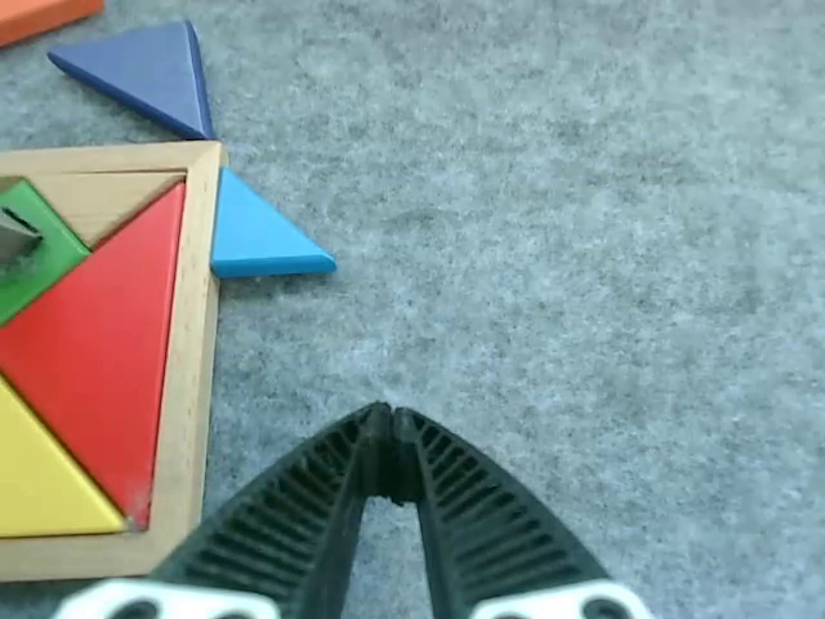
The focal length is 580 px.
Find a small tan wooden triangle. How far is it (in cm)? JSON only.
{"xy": [96, 203], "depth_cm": 16.8}
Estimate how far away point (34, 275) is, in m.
0.16
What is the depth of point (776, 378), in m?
0.16
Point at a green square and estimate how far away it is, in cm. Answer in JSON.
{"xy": [61, 250], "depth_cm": 16.2}
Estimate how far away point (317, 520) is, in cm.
9.1
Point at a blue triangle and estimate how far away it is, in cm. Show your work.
Position in the image: (255, 241)
Opposite edges: (230, 276), (281, 215)
Size in the image = sqrt((281 - 230)^2 + (276 - 215)^2) = 80 px
Actual size: about 2.3 cm
Distance = focal length * actual size / size in the image = 580 * 2.3 / 80 = 16.7 cm
